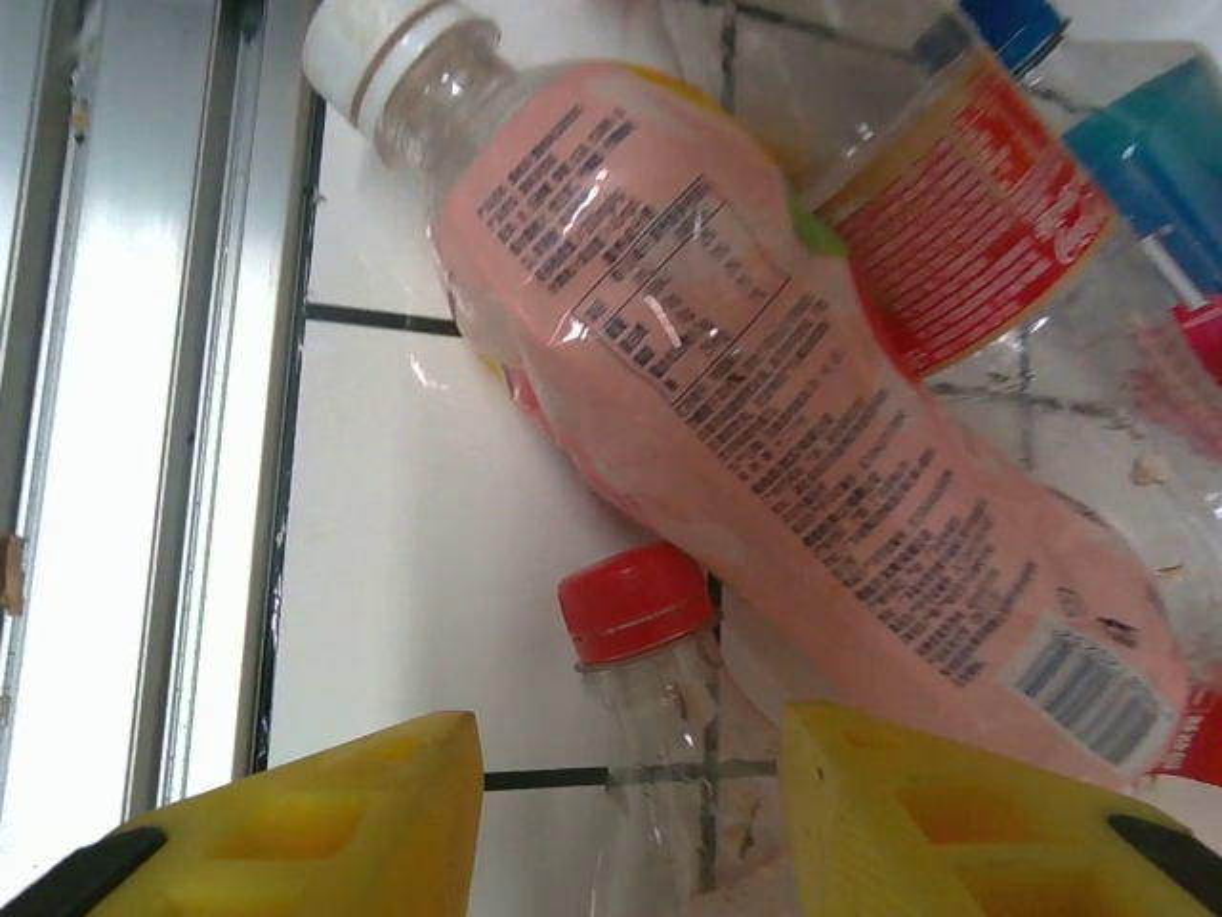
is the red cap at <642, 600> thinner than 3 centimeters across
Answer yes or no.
yes
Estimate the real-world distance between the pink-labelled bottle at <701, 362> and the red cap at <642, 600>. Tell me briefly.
Just about 4.9 centimeters.
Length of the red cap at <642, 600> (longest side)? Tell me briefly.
I make the red cap at <642, 600> about 2.9 centimeters.
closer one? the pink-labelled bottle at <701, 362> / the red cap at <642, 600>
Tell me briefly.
Closer: the pink-labelled bottle
